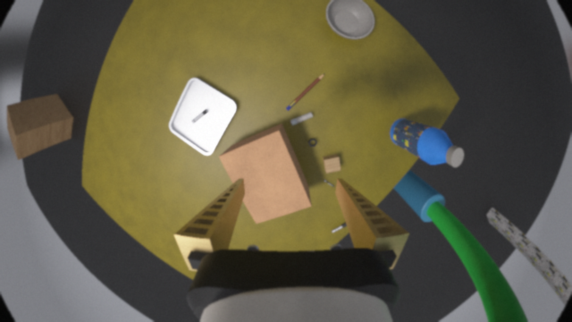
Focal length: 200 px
**Question:** Please report the distance between the lens and the spot at pixel [166, 276].
**Answer:** 156.0cm

**Question:** Let me know the depth of the box at [268, 174].
**Answer:** 33.8cm

**Question:** Camera-to-bottle at [425, 142] range?
**Answer:** 25.9cm

**Question:** please estimate depth for the bowl at [349, 18]
**Answer:** 30.6cm

**Question:** How far back from the lens is the pencil at [304, 92]?
**Answer:** 36.0cm

**Question:** How far is the battery at [301, 118] from where the picture was taken?
**Answer:** 37.4cm

**Question:** Distance of the tray at [209, 123] from the lens?
**Answer:** 39.0cm

**Question:** Distance of the block at [332, 163] from the lens?
**Answer:** 38.9cm

